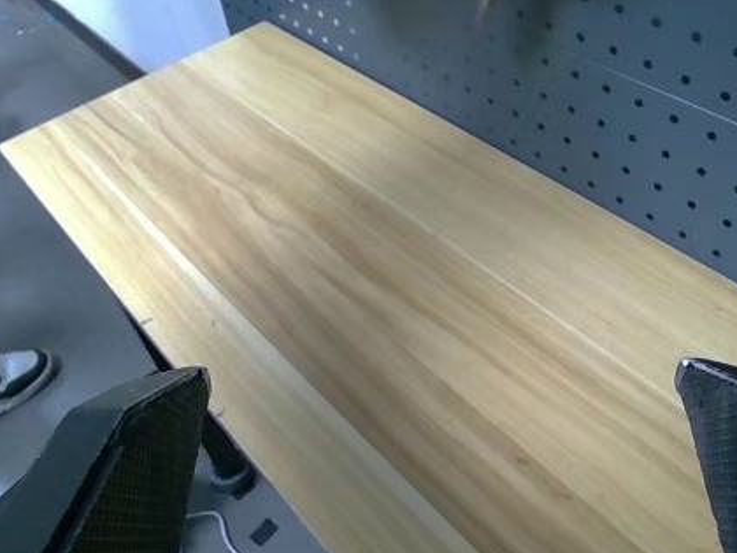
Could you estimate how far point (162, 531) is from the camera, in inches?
3.2in
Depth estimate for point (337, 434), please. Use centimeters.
38.4cm
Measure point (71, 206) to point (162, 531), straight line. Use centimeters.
53.7cm
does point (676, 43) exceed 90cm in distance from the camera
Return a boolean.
false
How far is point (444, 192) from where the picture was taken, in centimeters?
51.0cm
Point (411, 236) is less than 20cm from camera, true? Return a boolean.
false
